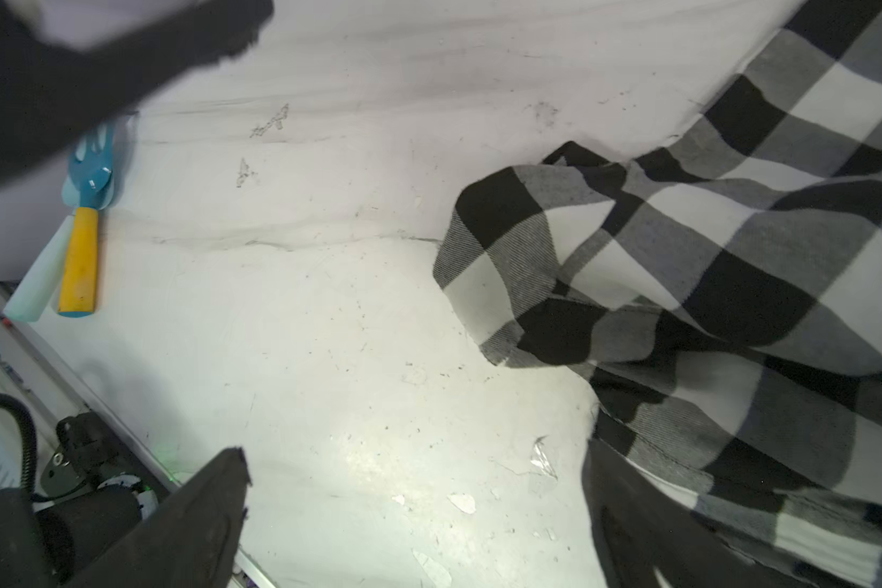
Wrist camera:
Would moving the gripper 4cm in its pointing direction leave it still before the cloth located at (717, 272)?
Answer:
yep
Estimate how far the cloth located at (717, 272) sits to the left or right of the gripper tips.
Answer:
14.6cm right
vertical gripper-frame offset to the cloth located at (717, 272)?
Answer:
0.6cm up
